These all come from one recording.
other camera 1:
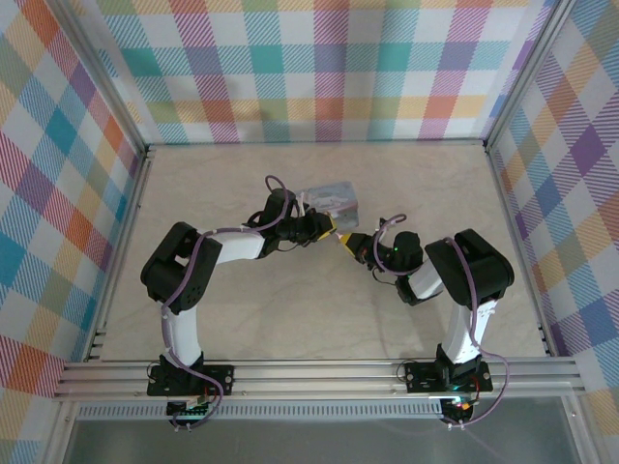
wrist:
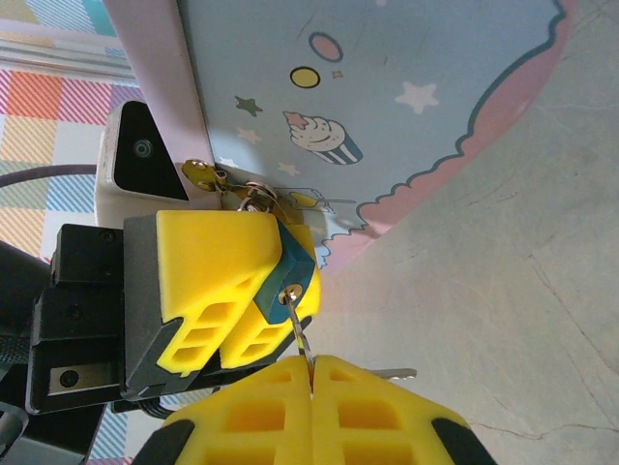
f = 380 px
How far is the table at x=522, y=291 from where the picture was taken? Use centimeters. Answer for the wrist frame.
around 13 cm
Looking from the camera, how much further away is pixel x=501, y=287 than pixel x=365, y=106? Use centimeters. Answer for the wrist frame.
around 7 cm
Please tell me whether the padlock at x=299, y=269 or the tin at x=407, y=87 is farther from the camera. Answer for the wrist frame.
the padlock
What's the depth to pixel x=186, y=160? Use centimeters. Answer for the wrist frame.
around 12 cm
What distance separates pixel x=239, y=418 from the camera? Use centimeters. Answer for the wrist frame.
around 7 cm
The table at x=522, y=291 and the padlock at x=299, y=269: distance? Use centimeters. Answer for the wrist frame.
around 8 cm
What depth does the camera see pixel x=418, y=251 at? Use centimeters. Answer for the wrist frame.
around 21 cm
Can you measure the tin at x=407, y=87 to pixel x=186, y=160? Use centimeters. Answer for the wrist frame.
around 8 cm
